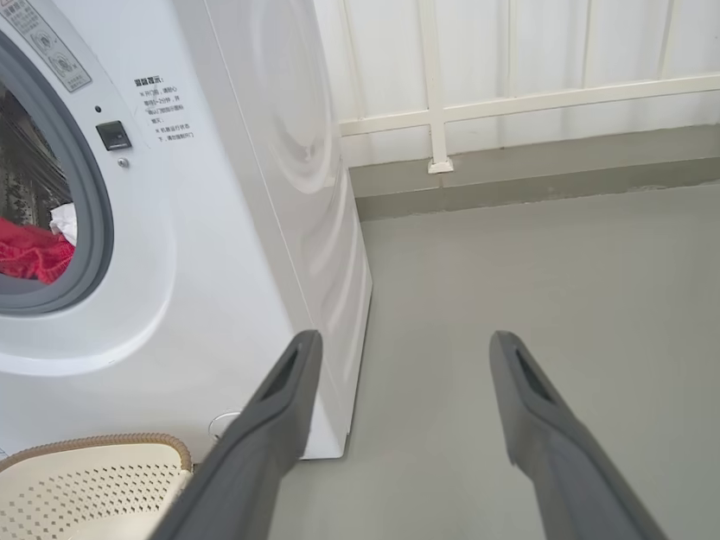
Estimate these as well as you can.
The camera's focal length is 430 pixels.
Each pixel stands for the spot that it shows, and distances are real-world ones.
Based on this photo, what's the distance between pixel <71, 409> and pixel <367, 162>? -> Approx. 107.5cm.
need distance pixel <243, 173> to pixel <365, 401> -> Approx. 43.2cm.
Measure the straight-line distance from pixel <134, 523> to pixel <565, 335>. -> Approx. 71.7cm.
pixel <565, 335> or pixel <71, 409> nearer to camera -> Pixel <71, 409>.
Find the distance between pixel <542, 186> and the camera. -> Approx. 112.8cm.
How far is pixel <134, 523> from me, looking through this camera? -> Approx. 56.6cm.
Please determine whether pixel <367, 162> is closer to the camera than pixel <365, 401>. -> No.
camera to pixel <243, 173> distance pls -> Approx. 37.4cm.
